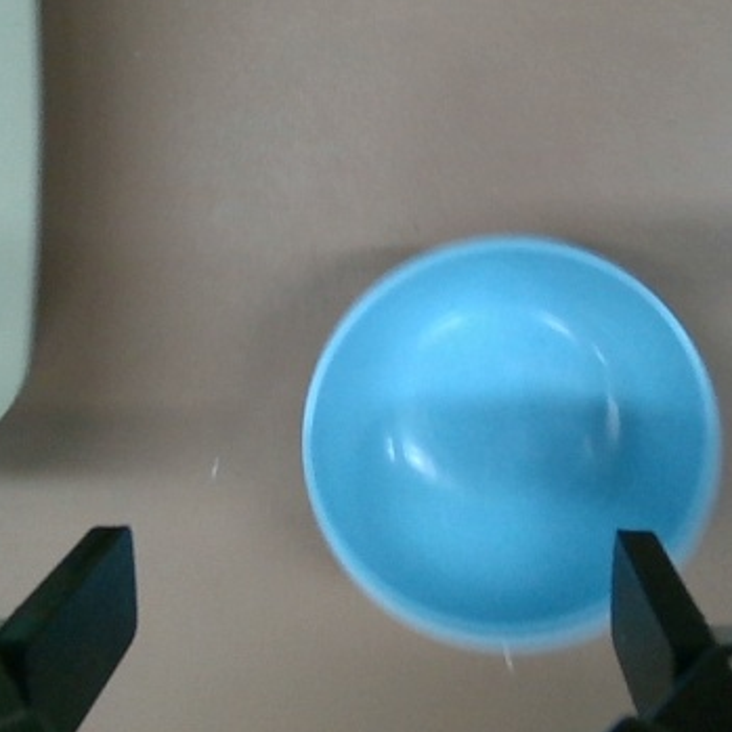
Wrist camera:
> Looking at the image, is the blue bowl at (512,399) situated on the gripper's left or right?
right
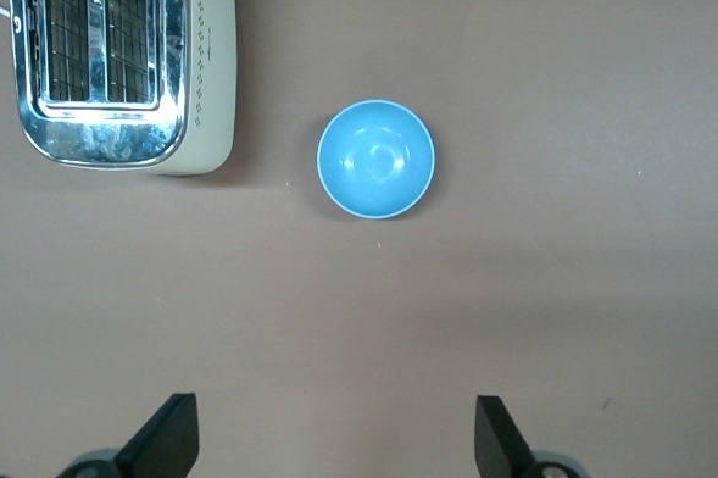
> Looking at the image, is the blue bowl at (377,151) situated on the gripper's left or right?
right
